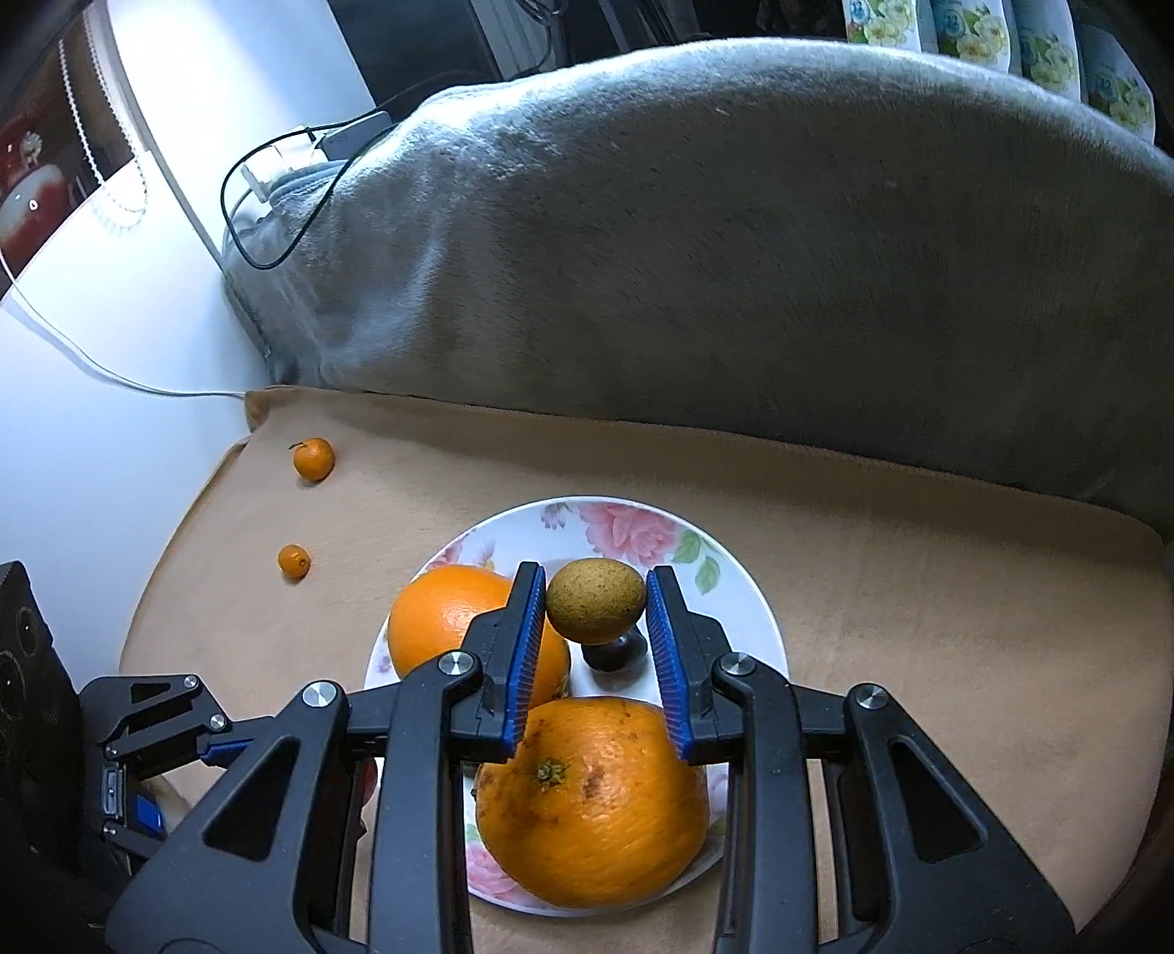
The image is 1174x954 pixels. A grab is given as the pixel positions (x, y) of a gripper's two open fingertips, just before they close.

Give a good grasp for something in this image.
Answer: [[293, 588], [300, 541]]

